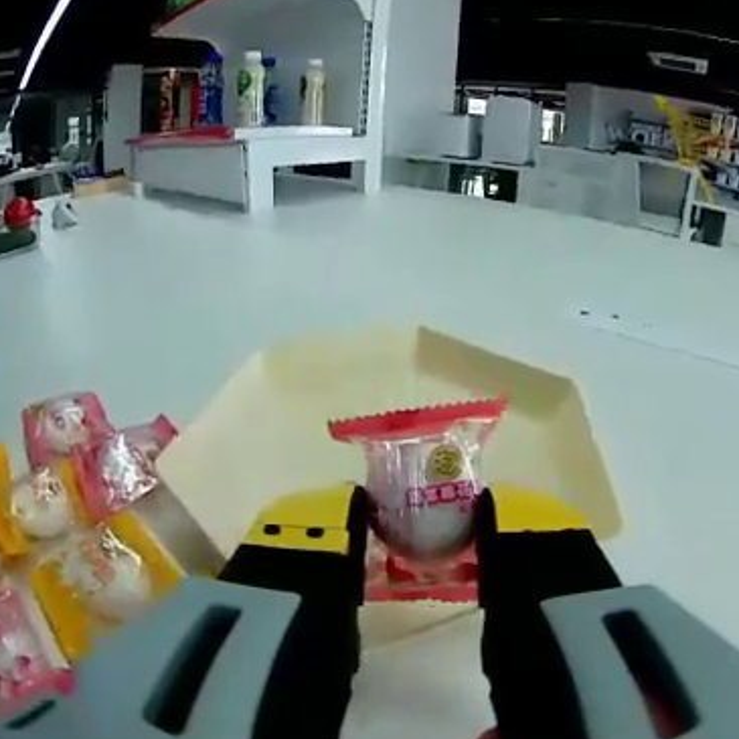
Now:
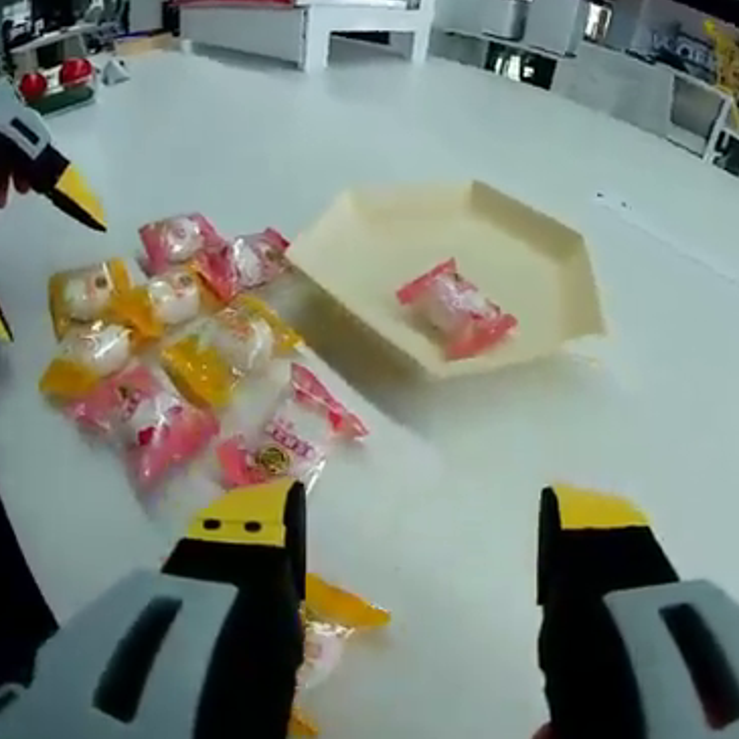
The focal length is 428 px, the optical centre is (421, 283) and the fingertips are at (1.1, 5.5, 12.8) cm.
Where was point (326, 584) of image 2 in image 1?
out of view
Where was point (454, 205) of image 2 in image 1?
[396, 358]
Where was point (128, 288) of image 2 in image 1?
[7, 482]
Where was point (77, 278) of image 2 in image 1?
out of view
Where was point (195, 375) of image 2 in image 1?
[57, 616]
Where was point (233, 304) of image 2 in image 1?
[100, 526]
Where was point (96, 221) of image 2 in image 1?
out of view
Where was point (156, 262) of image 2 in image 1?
[36, 453]
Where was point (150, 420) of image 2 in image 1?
[0, 665]
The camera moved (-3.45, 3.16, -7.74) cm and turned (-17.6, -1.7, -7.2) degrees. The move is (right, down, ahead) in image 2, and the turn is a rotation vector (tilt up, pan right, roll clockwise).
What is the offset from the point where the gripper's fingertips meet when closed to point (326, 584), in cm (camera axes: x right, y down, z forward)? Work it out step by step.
Match in image 1: out of view, so can't triangulate
Depth ≈ 12.8 cm
Right of the camera ≈ -3.6 cm
Down from the camera ≈ 11.2 cm
From the fingertips = (right, down, depth) - fingertips = (-3.6, 11.2, 12.8) - (1.1, 5.5, 12.8) = (-4.7, 5.7, 0.0) cm
Between the fingers? no
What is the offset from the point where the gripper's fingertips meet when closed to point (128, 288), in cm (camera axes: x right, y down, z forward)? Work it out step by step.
Match in image 1: (7, 482)
Lens distortion: too large to triangulate
Depth ≈ 22.9 cm
Right of the camera ≈ -18.9 cm
Down from the camera ≈ 0.3 cm
From the fingertips = (right, down, depth) - fingertips = (-18.9, 0.3, 22.9) - (1.1, 5.5, 12.8) = (-20.0, -5.2, 10.1) cm
Between the fingers? no
